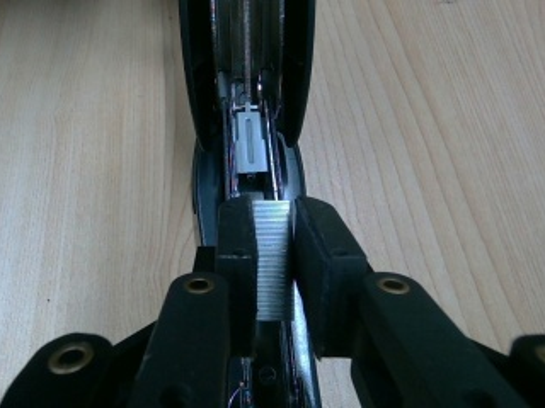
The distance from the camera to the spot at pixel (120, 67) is 21.3 centimeters.
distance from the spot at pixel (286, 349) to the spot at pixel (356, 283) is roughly 4.5 centimeters
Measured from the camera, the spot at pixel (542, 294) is 17.4 centimeters away.
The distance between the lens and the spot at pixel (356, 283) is 7.6 centimeters.
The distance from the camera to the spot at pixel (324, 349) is 8.0 centimeters.
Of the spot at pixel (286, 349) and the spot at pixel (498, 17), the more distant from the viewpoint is the spot at pixel (498, 17).
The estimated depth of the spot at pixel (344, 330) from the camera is 7.9 centimeters.
